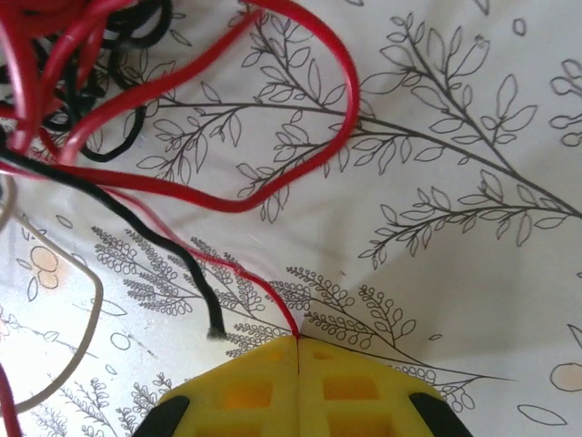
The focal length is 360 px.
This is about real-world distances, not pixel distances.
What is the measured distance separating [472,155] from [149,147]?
0.240 ft

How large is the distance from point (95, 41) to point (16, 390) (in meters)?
0.115

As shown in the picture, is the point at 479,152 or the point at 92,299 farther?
the point at 92,299

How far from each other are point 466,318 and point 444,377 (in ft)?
0.056

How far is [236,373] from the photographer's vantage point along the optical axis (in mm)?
72

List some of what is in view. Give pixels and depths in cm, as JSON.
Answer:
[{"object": "desk", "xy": [474, 272], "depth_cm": 7.9}]

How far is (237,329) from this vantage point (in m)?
0.095

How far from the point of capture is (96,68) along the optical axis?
83 millimetres

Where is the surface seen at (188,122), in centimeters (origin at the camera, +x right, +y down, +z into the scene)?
(-2.4, -2.2, 8.2)

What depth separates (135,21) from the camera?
7.7 cm

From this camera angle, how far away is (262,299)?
0.091 metres

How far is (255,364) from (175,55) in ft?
0.229

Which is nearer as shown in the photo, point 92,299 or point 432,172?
point 432,172

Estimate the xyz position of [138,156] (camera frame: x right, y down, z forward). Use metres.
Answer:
(-0.038, -0.015, 0.087)

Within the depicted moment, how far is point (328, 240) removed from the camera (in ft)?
0.274

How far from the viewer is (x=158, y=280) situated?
0.095 metres

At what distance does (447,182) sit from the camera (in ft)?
0.246

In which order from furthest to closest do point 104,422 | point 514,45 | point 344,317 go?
point 104,422
point 344,317
point 514,45
